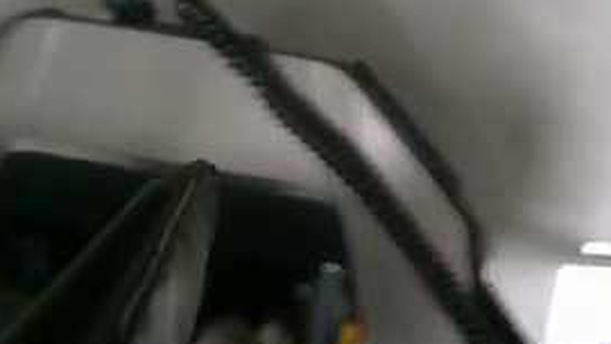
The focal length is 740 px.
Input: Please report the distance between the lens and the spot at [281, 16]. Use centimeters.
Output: roughly 77.3 cm
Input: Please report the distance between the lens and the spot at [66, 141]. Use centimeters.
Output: roughly 57.5 cm
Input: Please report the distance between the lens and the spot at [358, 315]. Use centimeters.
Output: roughly 54.0 cm
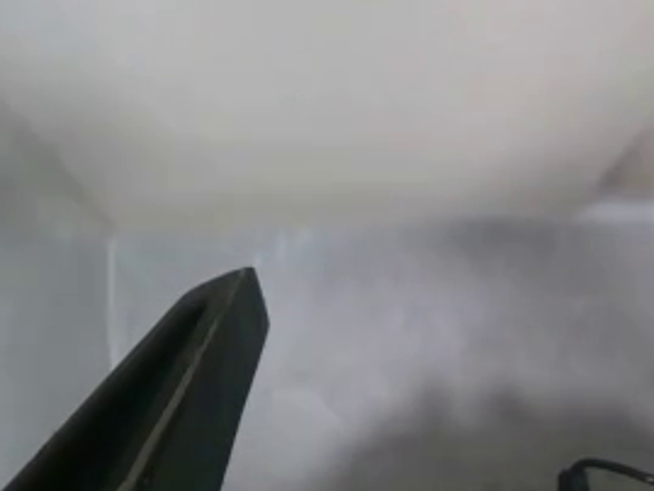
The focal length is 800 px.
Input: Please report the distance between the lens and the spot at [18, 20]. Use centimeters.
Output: roughly 38.3 cm
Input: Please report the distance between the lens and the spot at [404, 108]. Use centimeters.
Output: roughly 48.2 cm
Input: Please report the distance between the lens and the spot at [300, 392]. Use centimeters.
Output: roughly 77.3 cm
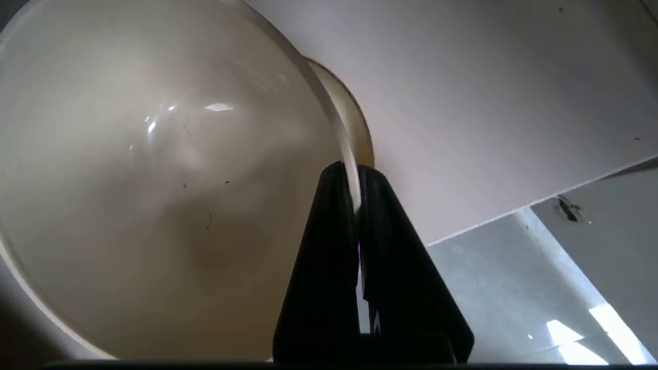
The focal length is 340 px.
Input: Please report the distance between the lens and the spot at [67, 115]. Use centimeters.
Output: roughly 15.7 cm
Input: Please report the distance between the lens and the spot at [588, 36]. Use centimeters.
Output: roughly 18.4 cm
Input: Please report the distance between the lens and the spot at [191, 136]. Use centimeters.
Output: roughly 18.9 cm
